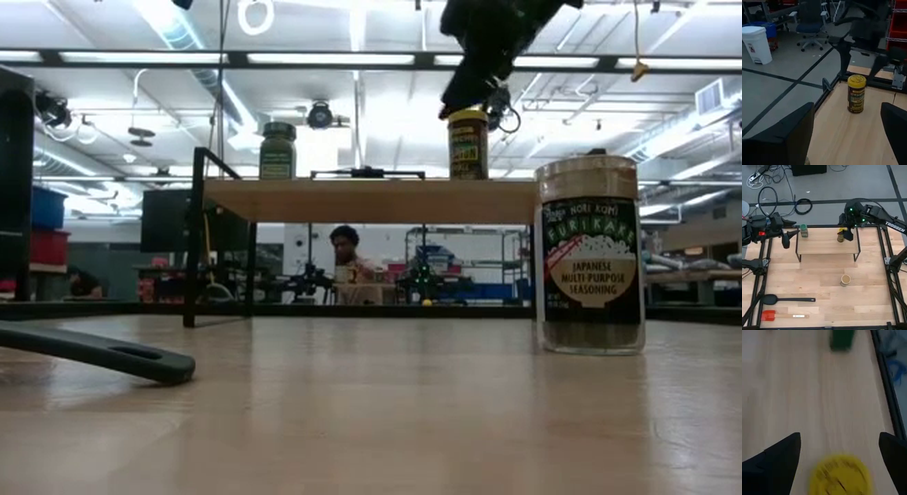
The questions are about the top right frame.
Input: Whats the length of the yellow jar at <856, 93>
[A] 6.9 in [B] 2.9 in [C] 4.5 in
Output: [C] 4.5 in
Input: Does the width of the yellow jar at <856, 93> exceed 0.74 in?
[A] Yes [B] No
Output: [A] Yes
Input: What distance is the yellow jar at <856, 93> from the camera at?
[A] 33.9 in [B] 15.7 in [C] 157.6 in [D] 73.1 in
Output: [B] 15.7 in
